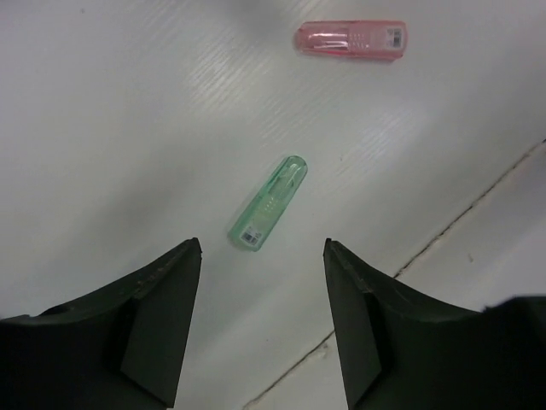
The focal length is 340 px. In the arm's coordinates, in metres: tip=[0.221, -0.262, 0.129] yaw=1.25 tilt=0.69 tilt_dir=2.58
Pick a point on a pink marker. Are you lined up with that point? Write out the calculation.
Pink marker: pixel (364, 38)
Going straight down, the gripper lands at: (238, 198)
Error right in the image ≈ 0.096 m
Error up in the image ≈ 0.118 m
Image right, in the arm's axes = (cos(yaw), sin(yaw)) = (cos(1.25), sin(1.25)) = (0.315, 0.949)
Image up, in the arm's axes = (-sin(yaw), cos(yaw)) = (-0.949, 0.315)
Move = error right · image right + error up · image up = 0.096 · (0.315, 0.949) + 0.118 · (-0.949, 0.315) = (-0.082, 0.128) m
New position = tip + move = (0.221, -0.262) + (-0.082, 0.128) = (0.139, -0.134) m
Distance to move = √((-0.082)² + 0.128²) = 0.152 m
Lined up (within 0.02 m)? 0.152 ≥ 0.02, so no
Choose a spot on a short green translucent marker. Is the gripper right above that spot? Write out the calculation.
Short green translucent marker: pixel (254, 224)
Going straight down, the gripper lands at: (238, 198)
Error right in the image ≈ 0.012 m
Error up in the image ≈ -0.020 m
Image right, in the arm's axes = (cos(yaw), sin(yaw)) = (cos(1.25), sin(1.25)) = (0.315, 0.949)
Image up, in the arm's axes = (-sin(yaw), cos(yaw)) = (-0.949, 0.315)
Move = error right · image right + error up · image up = 0.012 · (0.315, 0.949) + (-0.020) · (-0.949, 0.315) = (0.023, 0.005) m
New position = tip + move = (0.221, -0.262) + (0.023, 0.005) = (0.244, -0.257) m
Distance to move = √(0.023² + 0.005²) = 0.024 m
Lined up (within 0.02 m)? 0.024 ≥ 0.02, so no
